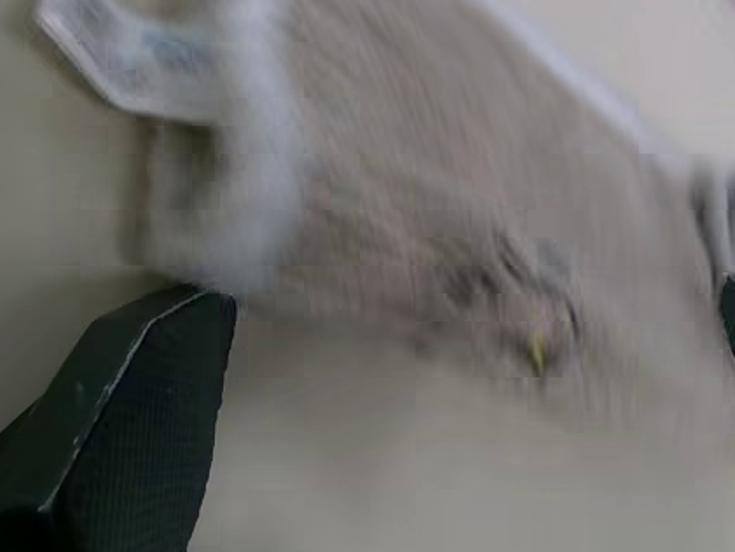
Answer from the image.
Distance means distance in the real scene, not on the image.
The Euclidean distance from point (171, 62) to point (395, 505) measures 7.7 cm.
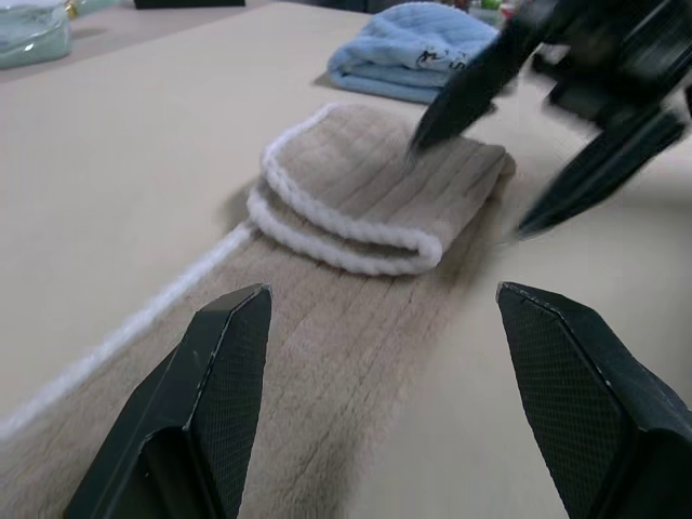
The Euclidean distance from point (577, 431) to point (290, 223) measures 17.4 cm.
